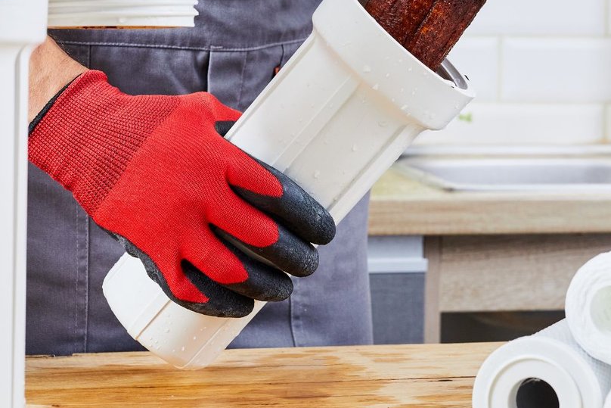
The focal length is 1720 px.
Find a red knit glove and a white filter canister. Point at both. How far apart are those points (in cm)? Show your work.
Red knit glove: at (181, 194), depth ≈ 113.7 cm
White filter canister: at (312, 146), depth ≈ 113.4 cm
Gap in the image plane ≈ 9.2 cm
Depth gap = 113.7 − 113.4 = 0.3 cm
Straight-line distance = √(gap in the image plane² + depth gap²) = √(9.2² + 0.3²) = 9.2 cm
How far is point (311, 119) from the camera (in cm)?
112.2
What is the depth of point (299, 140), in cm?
113.3
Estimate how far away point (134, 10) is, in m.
1.003
